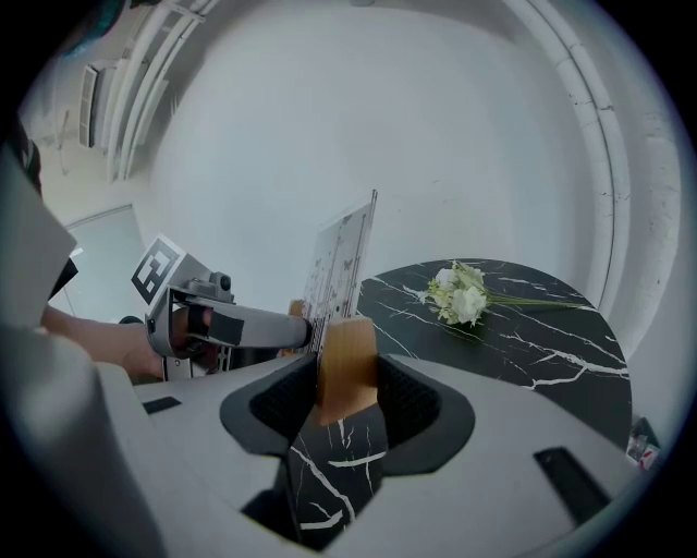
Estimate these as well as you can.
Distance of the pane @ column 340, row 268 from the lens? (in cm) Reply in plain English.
The pane @ column 340, row 268 is at a depth of 11.9 centimetres.
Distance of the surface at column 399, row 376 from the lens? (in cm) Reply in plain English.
The surface at column 399, row 376 is at a depth of 8.4 centimetres.
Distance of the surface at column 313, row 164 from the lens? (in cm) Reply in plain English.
The surface at column 313, row 164 is at a depth of 58.7 centimetres.
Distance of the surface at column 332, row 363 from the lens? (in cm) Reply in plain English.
The surface at column 332, row 363 is at a depth of 9.6 centimetres.
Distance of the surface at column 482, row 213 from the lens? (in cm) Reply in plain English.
The surface at column 482, row 213 is at a depth of 47.3 centimetres.
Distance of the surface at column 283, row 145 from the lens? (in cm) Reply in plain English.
The surface at column 283, row 145 is at a depth of 57.9 centimetres.
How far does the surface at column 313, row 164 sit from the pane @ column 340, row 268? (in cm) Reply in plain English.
The actual distance between the pane @ column 340, row 268 and the surface at column 313, row 164 is close to 66.6 centimetres.
